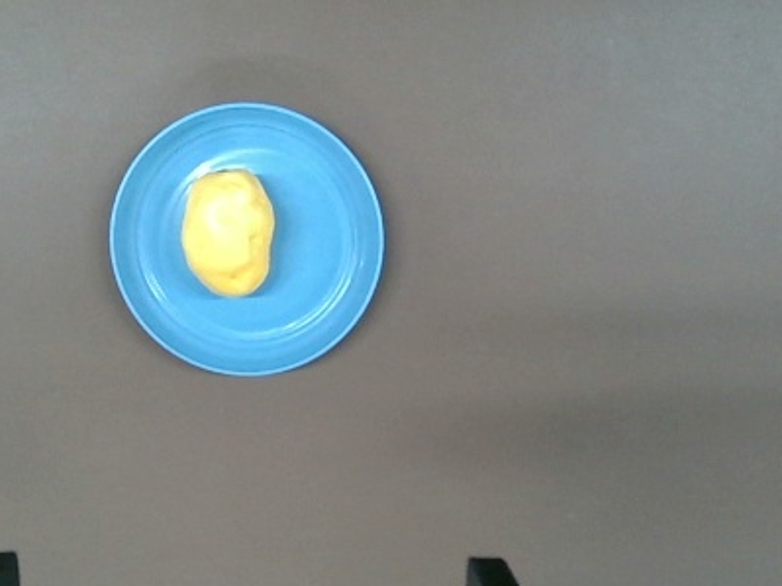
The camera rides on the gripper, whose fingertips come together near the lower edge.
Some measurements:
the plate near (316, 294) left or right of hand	right
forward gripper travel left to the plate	41.7 centimetres
